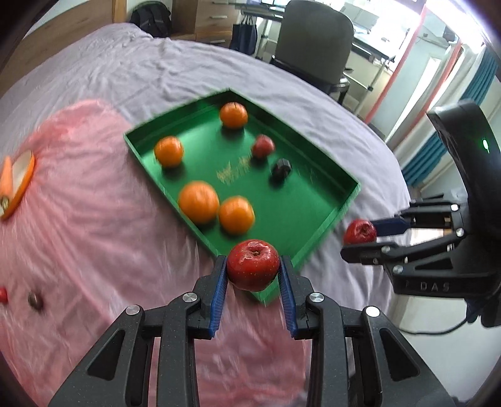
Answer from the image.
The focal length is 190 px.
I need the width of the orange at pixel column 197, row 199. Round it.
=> Something like 2 inches.
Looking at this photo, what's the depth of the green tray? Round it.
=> 10 inches from the camera.
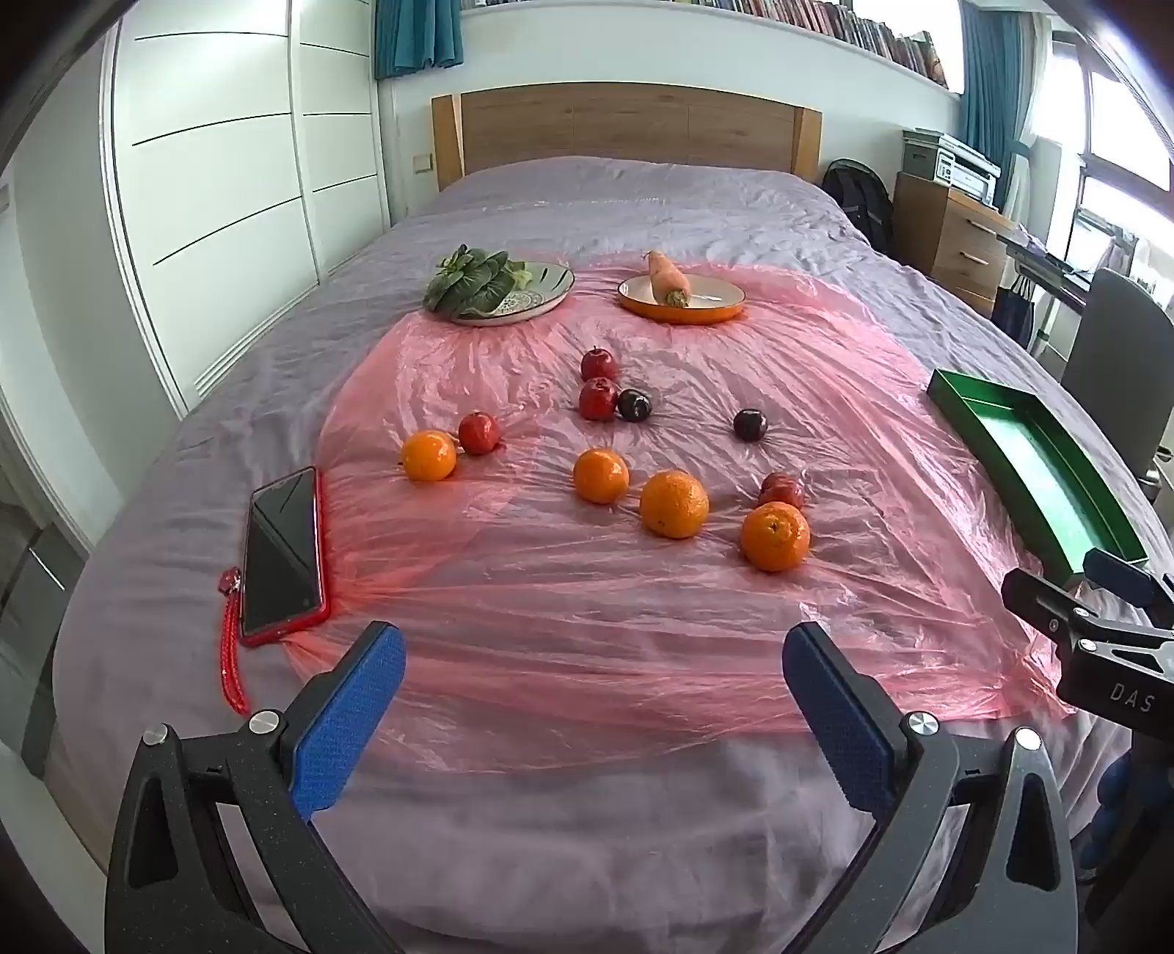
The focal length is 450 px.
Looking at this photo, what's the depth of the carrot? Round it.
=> 20 inches from the camera.
